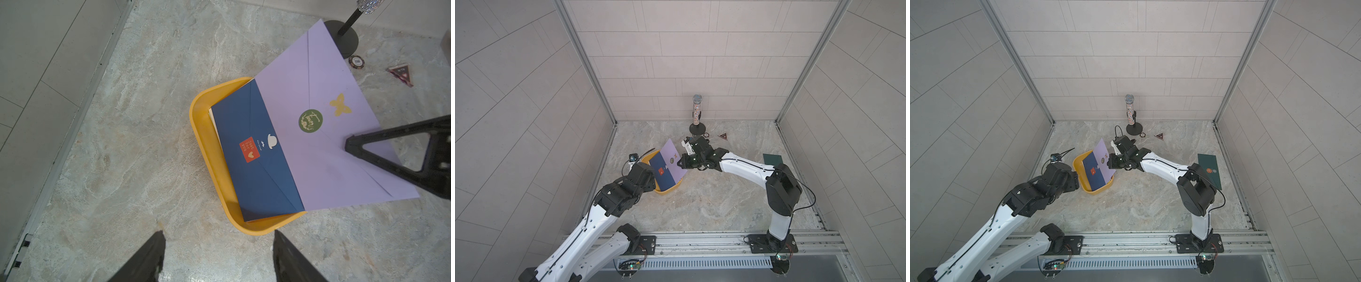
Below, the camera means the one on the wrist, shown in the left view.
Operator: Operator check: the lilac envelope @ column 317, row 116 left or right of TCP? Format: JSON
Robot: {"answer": "right"}
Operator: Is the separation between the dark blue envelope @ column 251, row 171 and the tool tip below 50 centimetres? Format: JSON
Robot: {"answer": true}
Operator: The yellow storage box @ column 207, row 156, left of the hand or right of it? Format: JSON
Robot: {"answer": "left"}
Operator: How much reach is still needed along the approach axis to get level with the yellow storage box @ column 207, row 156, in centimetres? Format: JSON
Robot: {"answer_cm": 17.4}
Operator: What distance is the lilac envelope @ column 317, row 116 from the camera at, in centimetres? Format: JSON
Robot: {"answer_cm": 22.1}
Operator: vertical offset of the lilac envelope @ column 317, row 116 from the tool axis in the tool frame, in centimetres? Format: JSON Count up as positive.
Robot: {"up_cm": 2.3}
